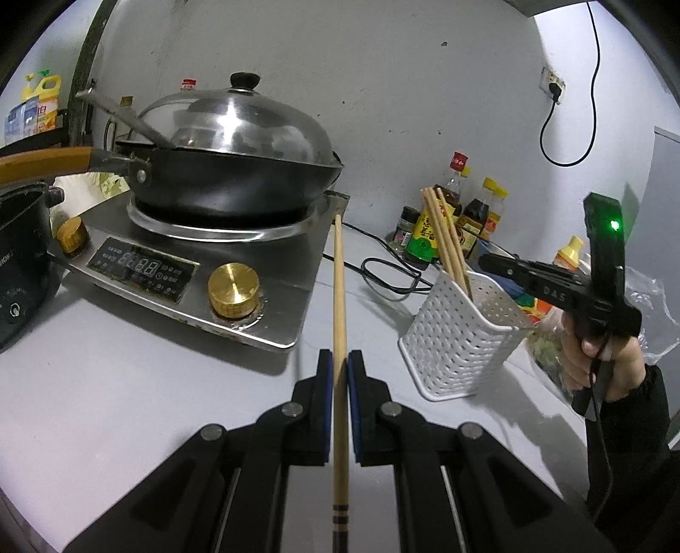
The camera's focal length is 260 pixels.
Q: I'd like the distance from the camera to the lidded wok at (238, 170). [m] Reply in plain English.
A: It's about 0.196 m away.
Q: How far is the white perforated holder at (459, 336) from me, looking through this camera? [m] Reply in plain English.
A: Around 0.224 m.
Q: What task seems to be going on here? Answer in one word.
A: Tidying
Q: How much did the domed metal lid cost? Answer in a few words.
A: Can't tell from the photo
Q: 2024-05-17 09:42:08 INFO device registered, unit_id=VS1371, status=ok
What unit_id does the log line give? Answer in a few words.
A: VS1371
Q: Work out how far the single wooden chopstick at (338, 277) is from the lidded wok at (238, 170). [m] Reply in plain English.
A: That's roughly 0.130 m.
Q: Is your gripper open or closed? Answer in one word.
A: Closed
